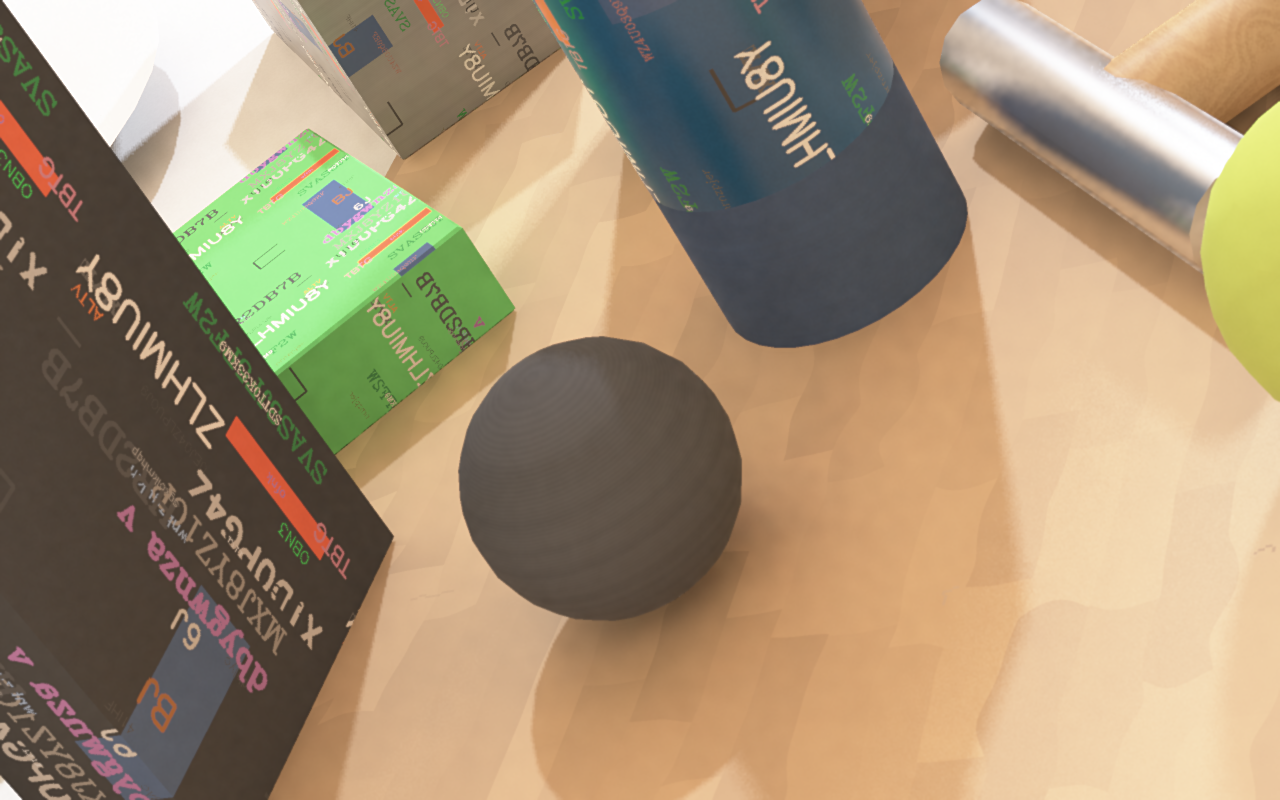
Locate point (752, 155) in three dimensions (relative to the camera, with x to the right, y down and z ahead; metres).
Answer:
(0.023, -0.051, 0.603)

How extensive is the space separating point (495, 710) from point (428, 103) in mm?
247

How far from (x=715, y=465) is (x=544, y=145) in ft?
0.707

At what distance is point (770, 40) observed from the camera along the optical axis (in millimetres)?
591

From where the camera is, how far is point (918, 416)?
596mm

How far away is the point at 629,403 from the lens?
55.8 cm

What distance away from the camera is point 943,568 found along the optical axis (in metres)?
0.556

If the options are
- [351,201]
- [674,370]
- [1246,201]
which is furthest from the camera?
[351,201]

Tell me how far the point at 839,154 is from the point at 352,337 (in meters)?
0.140

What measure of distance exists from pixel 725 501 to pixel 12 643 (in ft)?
0.459

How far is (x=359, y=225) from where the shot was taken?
715mm

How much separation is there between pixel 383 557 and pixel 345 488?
19 millimetres

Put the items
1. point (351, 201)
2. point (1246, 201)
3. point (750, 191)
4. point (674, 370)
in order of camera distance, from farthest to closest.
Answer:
point (351, 201) > point (750, 191) > point (674, 370) > point (1246, 201)

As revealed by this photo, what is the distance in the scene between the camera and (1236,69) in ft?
1.986

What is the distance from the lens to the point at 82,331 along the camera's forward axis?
57.8 centimetres

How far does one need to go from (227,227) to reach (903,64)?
0.590 ft

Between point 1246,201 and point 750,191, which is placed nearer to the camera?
point 1246,201

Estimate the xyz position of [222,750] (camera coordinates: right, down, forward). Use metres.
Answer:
(-0.085, 0.072, 0.594)

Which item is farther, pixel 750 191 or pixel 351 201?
pixel 351 201

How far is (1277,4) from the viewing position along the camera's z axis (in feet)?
1.988

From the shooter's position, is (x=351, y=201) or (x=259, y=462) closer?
(x=259, y=462)

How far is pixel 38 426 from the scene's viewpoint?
0.563m

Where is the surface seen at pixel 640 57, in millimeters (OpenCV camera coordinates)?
(0, -69, 591)
